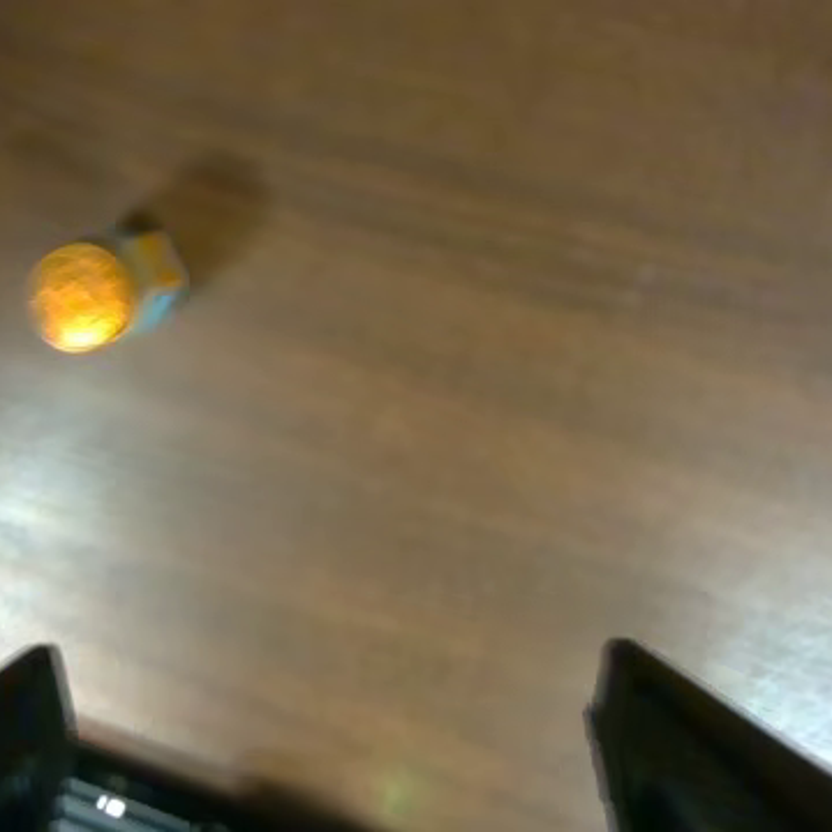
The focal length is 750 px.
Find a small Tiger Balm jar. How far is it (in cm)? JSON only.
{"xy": [109, 280], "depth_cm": 27.9}
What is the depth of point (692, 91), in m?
0.266
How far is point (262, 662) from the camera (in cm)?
38.3
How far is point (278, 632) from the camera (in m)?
0.375
